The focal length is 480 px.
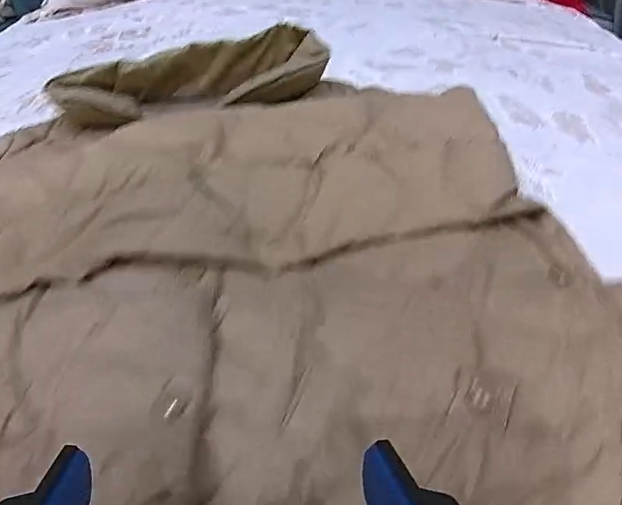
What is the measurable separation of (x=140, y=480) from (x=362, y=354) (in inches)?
3.72

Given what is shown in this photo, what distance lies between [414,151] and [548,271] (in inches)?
5.19

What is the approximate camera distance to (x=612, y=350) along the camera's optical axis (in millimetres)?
188

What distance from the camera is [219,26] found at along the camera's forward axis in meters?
0.75

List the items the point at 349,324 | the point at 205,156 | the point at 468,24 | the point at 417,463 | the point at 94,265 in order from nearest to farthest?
the point at 417,463, the point at 349,324, the point at 94,265, the point at 205,156, the point at 468,24

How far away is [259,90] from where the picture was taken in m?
0.37

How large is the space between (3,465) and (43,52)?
86.3 cm

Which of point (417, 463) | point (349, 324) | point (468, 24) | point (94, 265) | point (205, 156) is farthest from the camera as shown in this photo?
point (468, 24)

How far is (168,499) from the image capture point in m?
0.12

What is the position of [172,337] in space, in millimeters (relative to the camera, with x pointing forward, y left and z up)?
(183, 55, -33)

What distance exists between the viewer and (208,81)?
42.9 cm

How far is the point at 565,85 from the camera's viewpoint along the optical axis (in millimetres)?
578

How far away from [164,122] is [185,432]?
0.26m

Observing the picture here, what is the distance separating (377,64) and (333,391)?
48.9cm

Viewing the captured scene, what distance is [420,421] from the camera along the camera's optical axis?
15.8 centimetres

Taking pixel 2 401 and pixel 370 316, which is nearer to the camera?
pixel 2 401

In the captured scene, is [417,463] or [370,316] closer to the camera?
[417,463]

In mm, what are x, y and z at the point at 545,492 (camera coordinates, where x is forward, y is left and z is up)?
(135, -84, -77)

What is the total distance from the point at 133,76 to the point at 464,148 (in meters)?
0.29

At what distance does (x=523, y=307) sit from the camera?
8.20 inches

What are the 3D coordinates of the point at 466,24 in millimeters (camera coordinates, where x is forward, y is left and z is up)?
(822, -313, 442)

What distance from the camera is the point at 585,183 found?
1.171 feet

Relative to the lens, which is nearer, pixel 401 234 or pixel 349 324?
pixel 349 324
